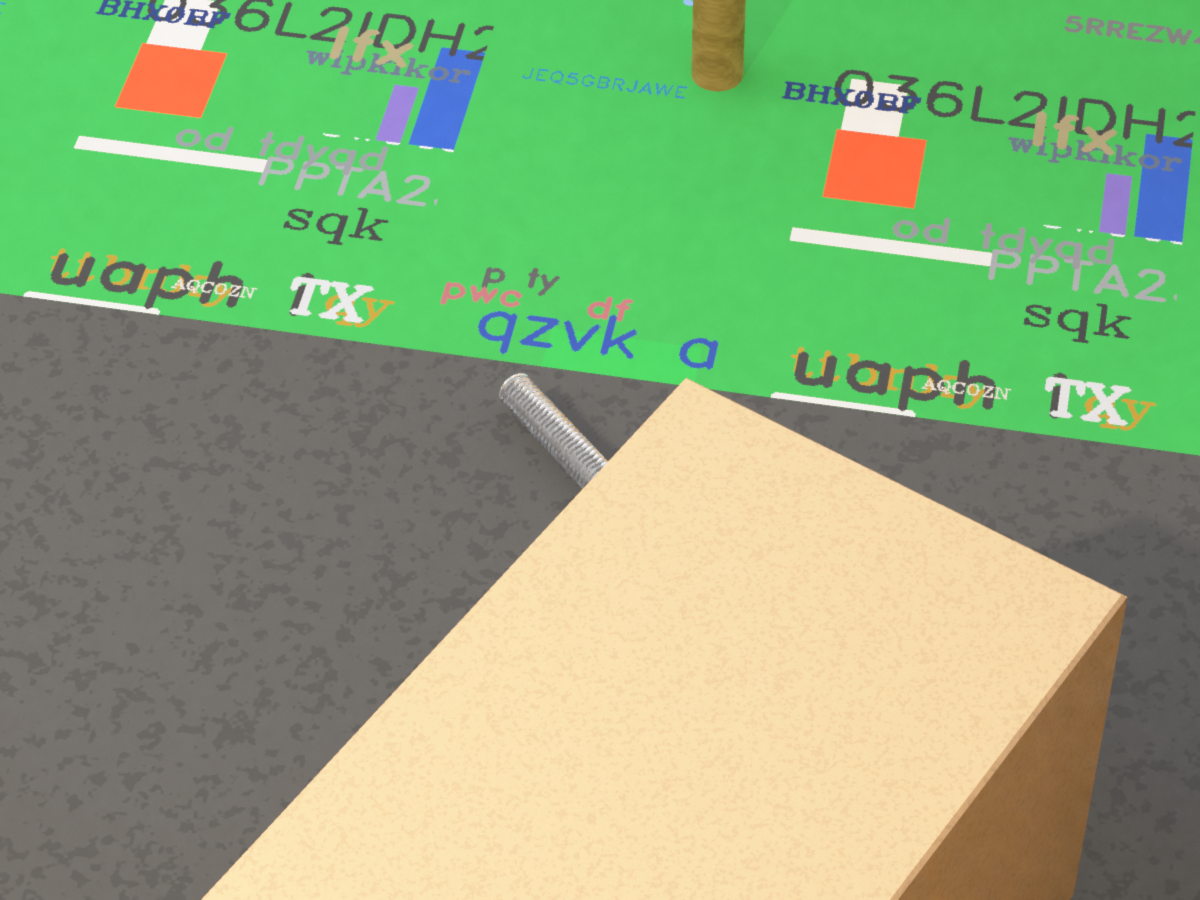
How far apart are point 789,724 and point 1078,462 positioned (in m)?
0.177

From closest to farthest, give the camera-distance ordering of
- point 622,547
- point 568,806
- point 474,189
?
point 568,806, point 622,547, point 474,189

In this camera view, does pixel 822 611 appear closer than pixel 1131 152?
Yes

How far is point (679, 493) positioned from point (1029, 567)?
0.200 feet

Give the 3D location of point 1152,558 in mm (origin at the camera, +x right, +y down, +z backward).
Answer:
(113, 22, -660)

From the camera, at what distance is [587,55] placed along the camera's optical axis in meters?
1.752

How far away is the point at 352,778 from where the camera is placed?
0.514 m

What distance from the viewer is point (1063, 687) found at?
0.529m

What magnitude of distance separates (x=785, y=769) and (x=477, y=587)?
0.153 m

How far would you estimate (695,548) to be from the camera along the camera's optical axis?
546 millimetres

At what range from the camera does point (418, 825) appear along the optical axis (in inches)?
20.01

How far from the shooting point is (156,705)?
63.7 centimetres

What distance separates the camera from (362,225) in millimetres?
1664

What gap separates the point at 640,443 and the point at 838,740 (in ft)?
0.235

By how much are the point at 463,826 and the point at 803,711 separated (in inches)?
2.31

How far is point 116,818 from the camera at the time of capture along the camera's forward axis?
0.618 meters

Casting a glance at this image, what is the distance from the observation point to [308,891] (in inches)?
19.69

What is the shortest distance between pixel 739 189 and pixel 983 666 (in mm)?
1164

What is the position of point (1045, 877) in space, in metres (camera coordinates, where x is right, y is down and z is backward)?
(0.080, 0.076, -0.579)

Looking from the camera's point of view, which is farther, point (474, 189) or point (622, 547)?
point (474, 189)

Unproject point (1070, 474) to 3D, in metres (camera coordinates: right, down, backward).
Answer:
(0.098, 0.005, -0.676)

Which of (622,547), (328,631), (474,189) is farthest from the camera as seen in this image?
(474,189)
